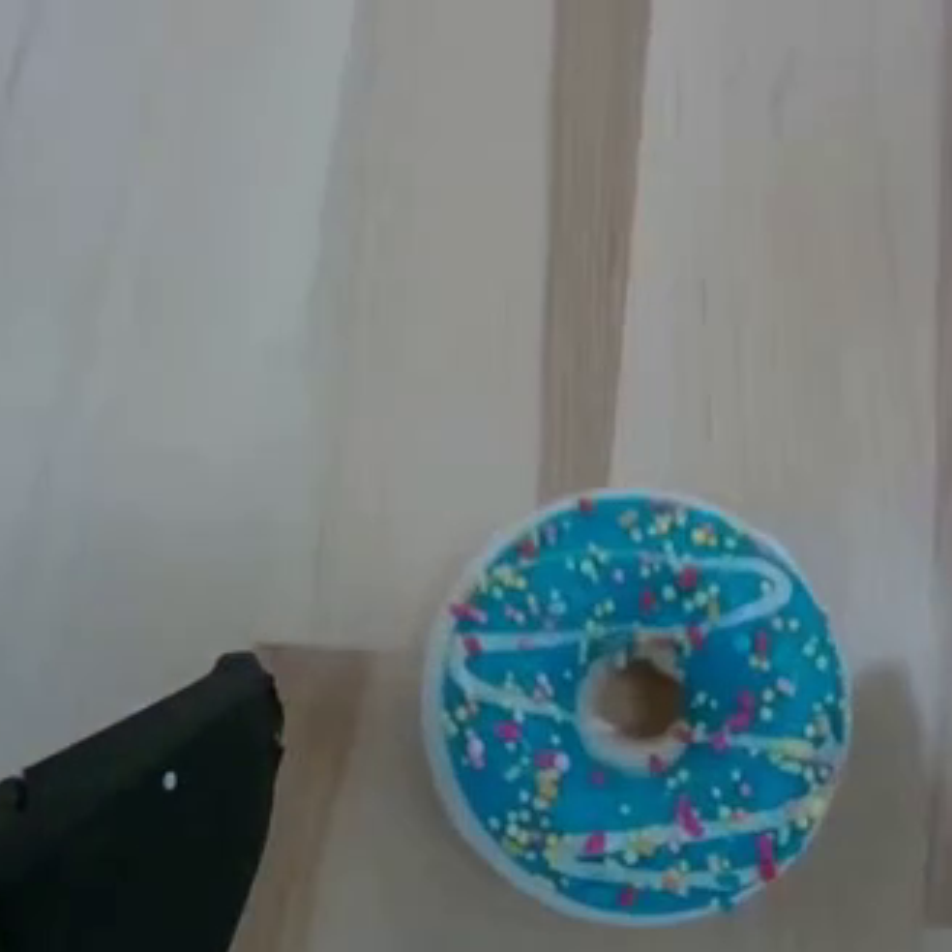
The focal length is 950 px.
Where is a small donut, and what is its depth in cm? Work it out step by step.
Pixel: (634, 666)
Opposite edges: (637, 491), (637, 924)
Size in pixels = 924 - 491 = 433 px
Physical size ~ 4.7 cm
Distance from the camera = focal length * physical size / size in pixels = 950 * 4.7 / 433 = 10.3 cm
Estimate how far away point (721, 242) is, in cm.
13.4
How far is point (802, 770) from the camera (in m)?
0.10
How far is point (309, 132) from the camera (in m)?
0.14
